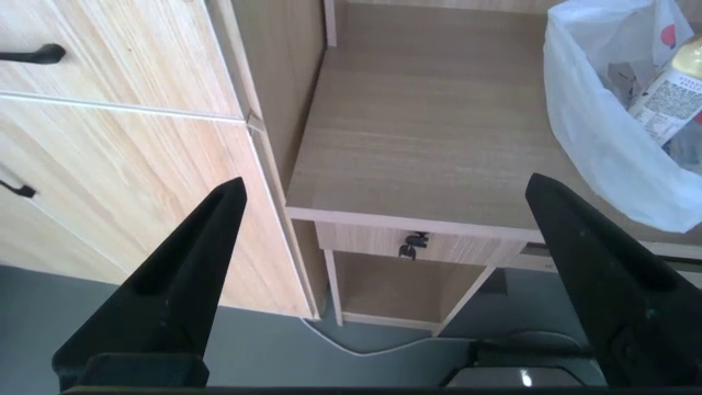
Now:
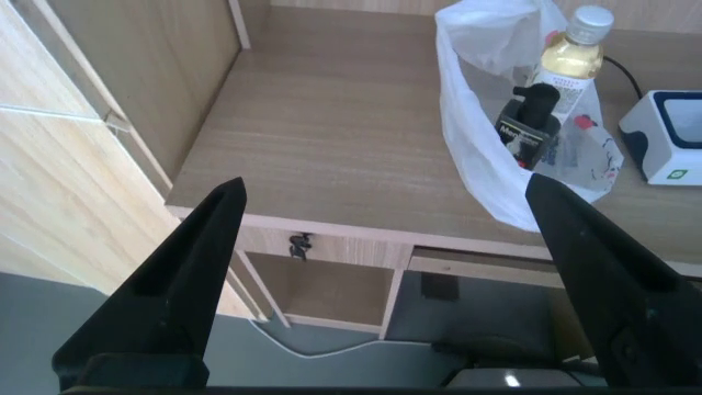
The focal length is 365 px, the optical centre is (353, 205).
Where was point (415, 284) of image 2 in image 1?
hidden
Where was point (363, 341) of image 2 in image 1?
[417, 339]
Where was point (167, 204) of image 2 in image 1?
[287, 205]
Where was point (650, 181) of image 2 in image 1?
out of view
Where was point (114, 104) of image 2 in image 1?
[256, 105]
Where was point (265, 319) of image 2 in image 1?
[318, 318]
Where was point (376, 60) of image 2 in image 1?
[466, 58]
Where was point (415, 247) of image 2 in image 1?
[527, 245]
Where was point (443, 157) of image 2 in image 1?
[555, 156]
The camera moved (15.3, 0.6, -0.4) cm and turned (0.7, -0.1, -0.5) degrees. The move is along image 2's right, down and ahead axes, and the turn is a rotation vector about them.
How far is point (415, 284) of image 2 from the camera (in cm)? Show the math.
In image 1: hidden, so can't triangulate
Depth by eye ≈ 114.4 cm
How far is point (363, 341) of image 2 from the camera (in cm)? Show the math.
In image 1: (417, 339)
Lens distortion: small
Without the rotation = (417, 339) rotated by (-0.7, 0.1, 0.5) degrees = (417, 345)
Shift in x = 417 − 363 = 54 px
Pixels from centre = 417 − 353 = 64 px
Depth = (focal length × move right − pixels from centre × move ahead) ÷ shift = (365 × 15.3 − 64 × (-0.4)) ÷ 54 = (5584.5 − (-25.6)) ÷ 54 = 5610.1 ÷ 54 = 103.9 cm
